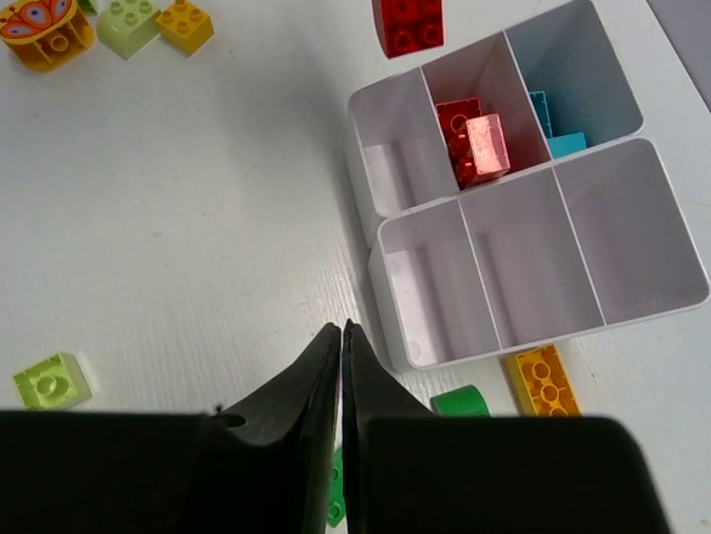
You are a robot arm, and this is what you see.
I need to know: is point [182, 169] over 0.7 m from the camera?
No

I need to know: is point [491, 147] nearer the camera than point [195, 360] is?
Yes

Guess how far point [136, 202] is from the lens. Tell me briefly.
Around 0.37 m.

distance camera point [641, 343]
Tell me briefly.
I'd estimate 0.36 m.

